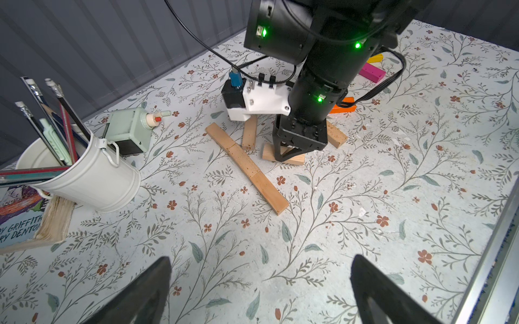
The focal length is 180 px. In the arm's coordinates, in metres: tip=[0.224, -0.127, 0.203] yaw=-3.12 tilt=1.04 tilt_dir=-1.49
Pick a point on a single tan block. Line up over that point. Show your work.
Single tan block: pixel (248, 135)
Spot straight below the gripper: (272, 276)
Gap right in the image ≈ -0.038 m
Gap up in the image ≈ 0.229 m
Image right, in the arm's axes = (cos(yaw), sin(yaw)) = (cos(-3.12), sin(-3.12)) = (-1.000, -0.022)
Image up, in the arm's axes = (-sin(yaw), cos(yaw)) = (0.022, -1.000)
Move = gap right × image right + gap up × image up = -0.038 × (-1.000, -0.022) + 0.229 × (0.022, -1.000) = (0.043, -0.228) m
Target = tip + move = (0.224, -0.127) + (0.043, -0.228) = (0.267, -0.355) m
Distance to move = √(0.043² + (-0.228)²) = 0.232 m
Lined up before moving (within 0.02 m)? 0.232 ≥ 0.02, so no
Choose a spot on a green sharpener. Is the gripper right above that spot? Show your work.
Green sharpener: pixel (131, 130)
Spot straight below the gripper: (272, 276)
Gap right in the image ≈ -0.252 m
Gap up in the image ≈ 0.218 m
Image right, in the arm's axes = (cos(yaw), sin(yaw)) = (cos(-3.12), sin(-3.12)) = (-1.000, -0.022)
Image up, in the arm's axes = (-sin(yaw), cos(yaw)) = (0.022, -1.000)
Move = gap right × image right + gap up × image up = -0.252 × (-1.000, -0.022) + 0.218 × (0.022, -1.000) = (0.257, -0.212) m
Target = tip + move = (0.224, -0.127) + (0.257, -0.212) = (0.481, -0.339) m
Distance to move = √(0.257² + (-0.212)²) = 0.333 m
Lined up (within 0.02 m)? 0.333 ≥ 0.02, so no
